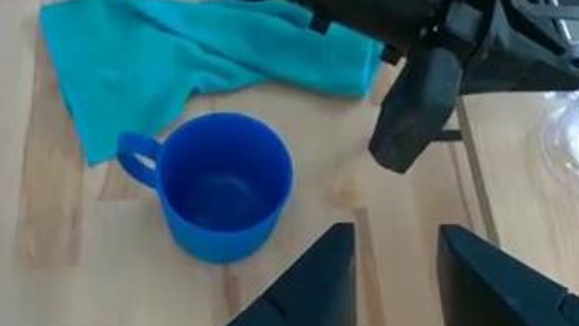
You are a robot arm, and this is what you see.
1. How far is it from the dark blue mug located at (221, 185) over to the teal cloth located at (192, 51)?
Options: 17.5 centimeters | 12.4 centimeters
12.4 centimeters
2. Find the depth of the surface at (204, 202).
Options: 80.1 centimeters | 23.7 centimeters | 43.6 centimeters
43.6 centimeters
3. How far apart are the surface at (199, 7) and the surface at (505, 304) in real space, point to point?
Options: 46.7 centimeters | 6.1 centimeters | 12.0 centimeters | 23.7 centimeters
46.7 centimeters
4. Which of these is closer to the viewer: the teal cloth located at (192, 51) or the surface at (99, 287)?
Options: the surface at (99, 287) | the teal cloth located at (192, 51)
the surface at (99, 287)
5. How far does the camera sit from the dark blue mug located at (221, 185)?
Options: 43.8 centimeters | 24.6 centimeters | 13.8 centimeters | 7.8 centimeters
43.8 centimeters
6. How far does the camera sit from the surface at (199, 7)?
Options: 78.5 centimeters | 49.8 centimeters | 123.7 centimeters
49.8 centimeters
